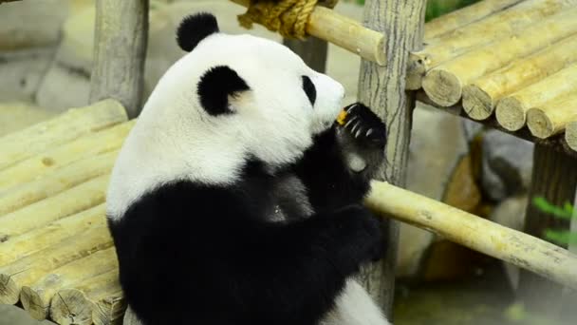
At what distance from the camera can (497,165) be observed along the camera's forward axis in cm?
1029

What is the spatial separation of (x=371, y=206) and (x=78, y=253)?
1.03 metres

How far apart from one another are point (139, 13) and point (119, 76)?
29cm

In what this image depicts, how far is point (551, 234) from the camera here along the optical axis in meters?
3.77

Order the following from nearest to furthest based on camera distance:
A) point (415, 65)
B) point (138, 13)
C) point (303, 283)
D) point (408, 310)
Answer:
point (303, 283) → point (415, 65) → point (138, 13) → point (408, 310)

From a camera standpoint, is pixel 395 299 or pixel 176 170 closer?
pixel 176 170

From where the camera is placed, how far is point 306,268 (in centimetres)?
545

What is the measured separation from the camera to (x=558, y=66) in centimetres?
692

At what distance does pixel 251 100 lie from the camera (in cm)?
559

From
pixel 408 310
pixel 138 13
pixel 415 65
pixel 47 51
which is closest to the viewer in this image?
pixel 415 65

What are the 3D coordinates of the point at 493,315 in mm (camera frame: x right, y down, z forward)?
(986, 735, 9972)

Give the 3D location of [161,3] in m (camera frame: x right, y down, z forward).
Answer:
(-0.81, -1.02, 13.26)

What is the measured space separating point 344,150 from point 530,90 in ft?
2.03

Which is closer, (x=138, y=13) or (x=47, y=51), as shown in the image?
(x=138, y=13)

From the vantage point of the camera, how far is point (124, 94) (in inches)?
334

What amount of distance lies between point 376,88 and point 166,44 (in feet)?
15.6

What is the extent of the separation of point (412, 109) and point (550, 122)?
1.08m

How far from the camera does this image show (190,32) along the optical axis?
6051 mm

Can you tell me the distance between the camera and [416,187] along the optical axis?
33.0 feet

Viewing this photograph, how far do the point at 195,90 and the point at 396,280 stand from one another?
486cm

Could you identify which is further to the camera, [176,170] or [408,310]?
[408,310]

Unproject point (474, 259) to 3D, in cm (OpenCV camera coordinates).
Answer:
(96, 50, 1059)

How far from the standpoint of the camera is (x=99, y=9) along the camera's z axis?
8.35m
